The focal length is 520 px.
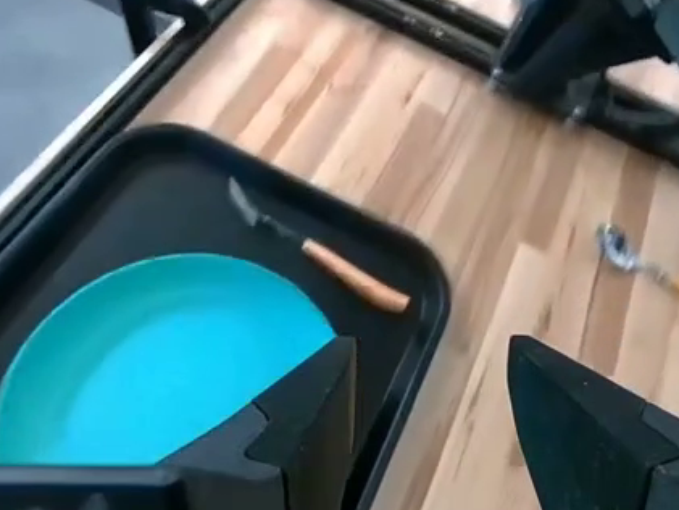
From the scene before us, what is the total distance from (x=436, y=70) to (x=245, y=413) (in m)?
0.631

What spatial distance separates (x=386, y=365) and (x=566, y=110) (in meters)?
0.396

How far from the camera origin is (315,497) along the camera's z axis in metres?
0.070

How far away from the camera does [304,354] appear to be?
0.454 m

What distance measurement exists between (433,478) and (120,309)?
0.967 ft

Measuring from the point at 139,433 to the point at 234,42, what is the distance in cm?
42.8

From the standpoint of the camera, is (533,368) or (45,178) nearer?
(533,368)

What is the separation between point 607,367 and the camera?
0.490 metres

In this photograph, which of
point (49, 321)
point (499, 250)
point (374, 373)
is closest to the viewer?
point (49, 321)

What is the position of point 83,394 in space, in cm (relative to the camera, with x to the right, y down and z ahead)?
(-19.7, 10.8, 42.0)

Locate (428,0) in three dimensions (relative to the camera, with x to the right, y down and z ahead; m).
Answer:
(0.113, -0.321, 0.660)

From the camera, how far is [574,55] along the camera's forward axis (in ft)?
0.837

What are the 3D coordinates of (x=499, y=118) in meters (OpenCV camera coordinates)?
(0.192, -0.164, 0.616)

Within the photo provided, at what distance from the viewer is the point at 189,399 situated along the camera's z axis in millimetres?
430

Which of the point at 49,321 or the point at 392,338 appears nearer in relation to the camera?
the point at 49,321

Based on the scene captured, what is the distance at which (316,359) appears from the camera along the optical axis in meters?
0.092

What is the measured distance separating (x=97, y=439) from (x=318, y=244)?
0.781 feet

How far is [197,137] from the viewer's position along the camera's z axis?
52.5cm

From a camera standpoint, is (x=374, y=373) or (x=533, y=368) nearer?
(x=533, y=368)

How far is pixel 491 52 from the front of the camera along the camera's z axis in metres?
0.639

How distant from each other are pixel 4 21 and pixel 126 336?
165.0 cm

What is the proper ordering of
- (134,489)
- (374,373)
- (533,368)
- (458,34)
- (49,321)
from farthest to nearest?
(458,34), (374,373), (49,321), (533,368), (134,489)

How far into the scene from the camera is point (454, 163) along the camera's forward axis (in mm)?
576
